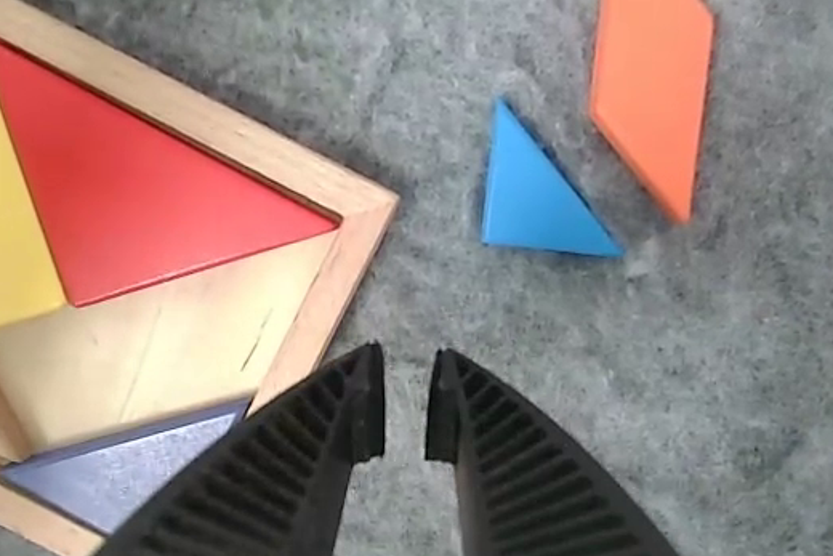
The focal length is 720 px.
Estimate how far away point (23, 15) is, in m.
0.17
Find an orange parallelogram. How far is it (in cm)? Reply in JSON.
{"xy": [649, 55], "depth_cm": 16.6}
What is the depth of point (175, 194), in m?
0.17
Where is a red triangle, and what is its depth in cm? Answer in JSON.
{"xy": [135, 193], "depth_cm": 17.2}
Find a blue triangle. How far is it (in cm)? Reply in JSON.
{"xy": [537, 201], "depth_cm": 17.1}
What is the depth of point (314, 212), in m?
0.17
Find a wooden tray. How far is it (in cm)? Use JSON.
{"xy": [199, 122], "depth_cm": 17.1}
